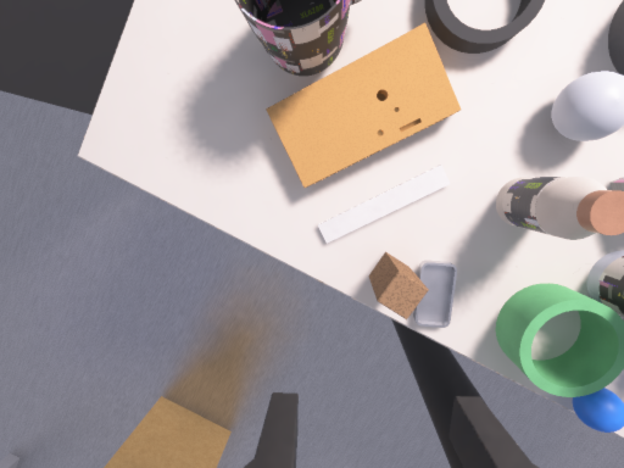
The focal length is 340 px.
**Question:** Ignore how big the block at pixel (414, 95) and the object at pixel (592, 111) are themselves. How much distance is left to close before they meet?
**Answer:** about 8.1 cm

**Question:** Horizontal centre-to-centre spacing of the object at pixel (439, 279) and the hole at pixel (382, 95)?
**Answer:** about 20.4 cm

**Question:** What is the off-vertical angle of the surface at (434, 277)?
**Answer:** about 90 degrees

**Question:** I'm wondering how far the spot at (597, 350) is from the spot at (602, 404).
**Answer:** about 5.3 cm

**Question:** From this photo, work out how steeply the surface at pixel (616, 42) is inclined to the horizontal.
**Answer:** about 90 degrees

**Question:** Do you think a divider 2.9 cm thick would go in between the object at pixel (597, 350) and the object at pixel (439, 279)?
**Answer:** yes

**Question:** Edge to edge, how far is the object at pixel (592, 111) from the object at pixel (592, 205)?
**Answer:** about 3.9 cm

